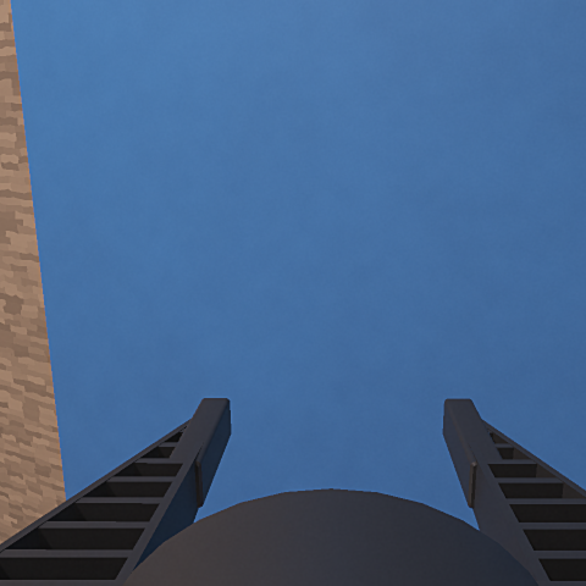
[INFO] tool-frame up/down offset to point (336, 424): down 0.065 metres
[INFO] gripper nearer point (73, 365) vs point (366, 397): point (366, 397)
[INFO] fingertip advance needed to reach point (336, 424): 0.128 metres
